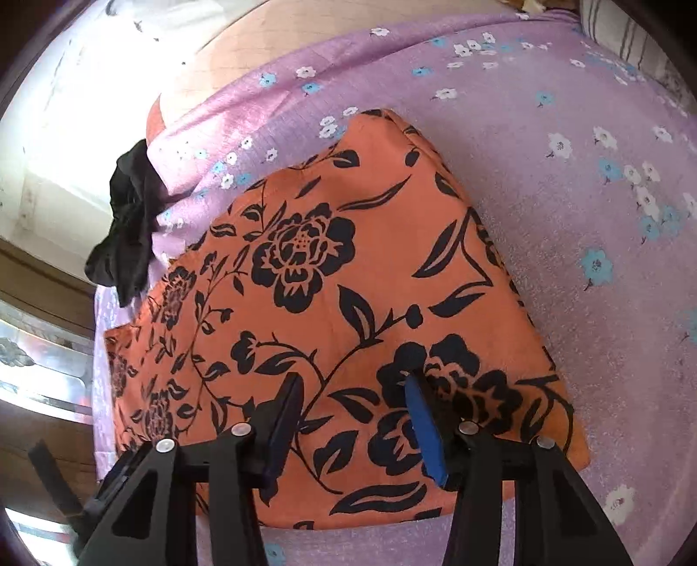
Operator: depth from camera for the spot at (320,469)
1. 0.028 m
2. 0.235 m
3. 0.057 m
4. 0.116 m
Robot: 4.
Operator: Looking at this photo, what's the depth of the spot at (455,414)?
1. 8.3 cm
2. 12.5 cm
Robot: 1.
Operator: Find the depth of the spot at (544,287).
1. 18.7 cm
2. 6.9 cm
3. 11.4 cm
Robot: 3.
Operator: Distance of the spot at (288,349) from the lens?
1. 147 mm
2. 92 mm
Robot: 1.
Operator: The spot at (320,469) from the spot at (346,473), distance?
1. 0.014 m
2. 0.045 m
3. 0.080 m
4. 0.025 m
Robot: 1.
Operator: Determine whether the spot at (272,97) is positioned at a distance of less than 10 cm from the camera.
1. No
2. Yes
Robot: 1.
